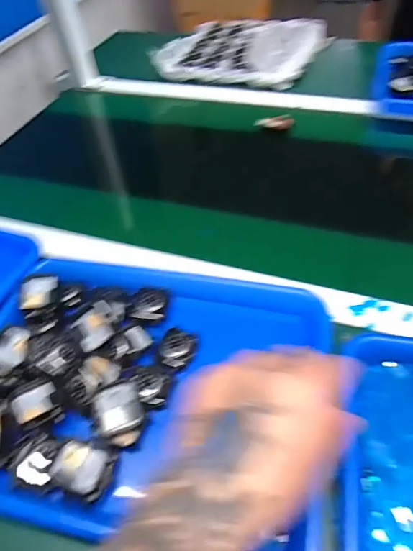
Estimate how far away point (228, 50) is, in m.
0.835
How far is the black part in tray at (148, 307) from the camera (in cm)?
43.0
